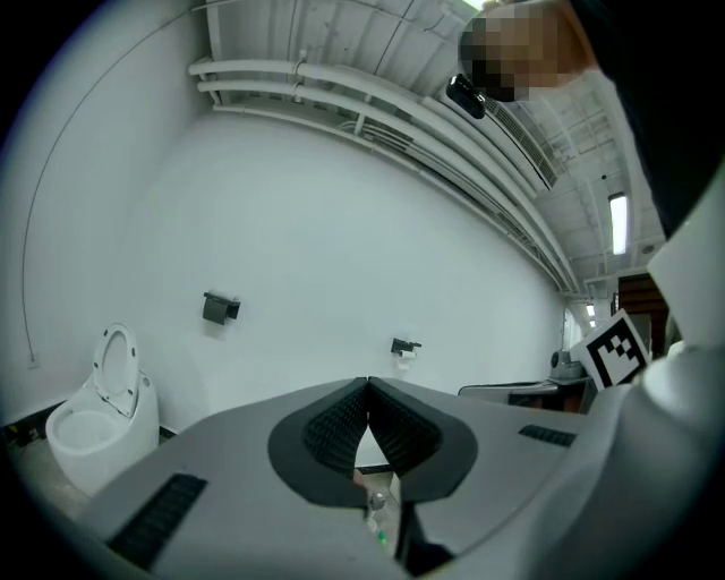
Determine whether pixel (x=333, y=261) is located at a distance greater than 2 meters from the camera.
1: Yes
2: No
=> 2
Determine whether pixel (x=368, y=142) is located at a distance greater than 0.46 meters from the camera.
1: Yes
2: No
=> 1
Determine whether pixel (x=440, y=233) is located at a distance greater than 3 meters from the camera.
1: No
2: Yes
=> 1
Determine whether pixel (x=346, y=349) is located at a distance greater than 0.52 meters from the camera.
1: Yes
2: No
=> 1
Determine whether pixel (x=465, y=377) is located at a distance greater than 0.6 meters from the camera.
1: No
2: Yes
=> 2
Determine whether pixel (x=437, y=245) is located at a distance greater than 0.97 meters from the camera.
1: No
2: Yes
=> 2
